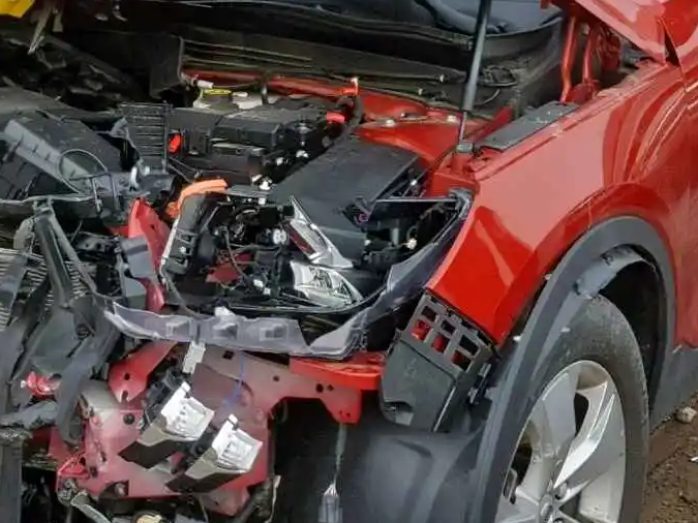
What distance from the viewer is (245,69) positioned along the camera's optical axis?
10.5 ft

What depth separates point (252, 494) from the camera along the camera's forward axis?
8.00 feet

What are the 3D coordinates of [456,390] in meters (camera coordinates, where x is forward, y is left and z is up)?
(2.34, -0.17, -0.20)

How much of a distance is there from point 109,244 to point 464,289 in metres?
0.60

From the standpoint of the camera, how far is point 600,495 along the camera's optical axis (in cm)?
295

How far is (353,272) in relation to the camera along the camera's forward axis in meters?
2.41

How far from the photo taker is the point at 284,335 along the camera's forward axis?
224cm

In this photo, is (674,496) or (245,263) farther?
(674,496)

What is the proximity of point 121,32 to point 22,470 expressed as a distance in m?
1.21

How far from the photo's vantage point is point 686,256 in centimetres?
323

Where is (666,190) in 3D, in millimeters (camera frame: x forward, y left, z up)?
(3058, -649, 147)

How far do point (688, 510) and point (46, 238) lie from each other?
6.69ft

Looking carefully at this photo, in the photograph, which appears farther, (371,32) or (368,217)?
(371,32)

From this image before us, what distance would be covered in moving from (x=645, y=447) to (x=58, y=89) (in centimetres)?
146

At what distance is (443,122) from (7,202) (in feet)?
2.96

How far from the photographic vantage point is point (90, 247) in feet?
8.00

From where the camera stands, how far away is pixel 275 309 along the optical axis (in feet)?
7.61

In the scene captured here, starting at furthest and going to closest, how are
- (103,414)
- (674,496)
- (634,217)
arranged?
1. (674,496)
2. (634,217)
3. (103,414)

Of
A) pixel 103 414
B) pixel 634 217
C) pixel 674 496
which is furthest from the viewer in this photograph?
pixel 674 496

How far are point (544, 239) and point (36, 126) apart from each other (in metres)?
0.98

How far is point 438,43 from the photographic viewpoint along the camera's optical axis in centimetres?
304

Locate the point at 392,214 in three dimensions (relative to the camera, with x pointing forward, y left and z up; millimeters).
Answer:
(2542, -74, 82)

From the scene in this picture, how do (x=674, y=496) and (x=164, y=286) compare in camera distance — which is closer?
(x=164, y=286)
